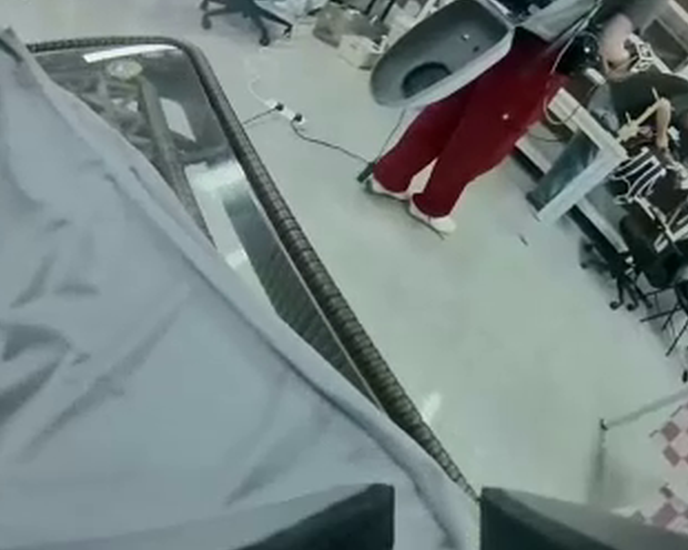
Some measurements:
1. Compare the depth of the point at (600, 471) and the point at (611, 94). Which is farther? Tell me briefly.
Probably the point at (611, 94).
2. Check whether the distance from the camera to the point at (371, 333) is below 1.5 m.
Yep.
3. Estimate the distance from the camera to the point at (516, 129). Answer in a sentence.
It's roughly 1.050 m from the lens.
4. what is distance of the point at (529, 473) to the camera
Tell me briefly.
Roughly 0.947 m from the viewpoint.
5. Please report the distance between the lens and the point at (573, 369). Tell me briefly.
Roughly 1.385 m from the viewpoint.
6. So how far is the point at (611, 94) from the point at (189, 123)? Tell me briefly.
Around 2.442 m, point to point.
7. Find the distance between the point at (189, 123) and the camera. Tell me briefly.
Close to 0.256 m.
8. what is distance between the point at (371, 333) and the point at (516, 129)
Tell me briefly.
~0.888 m
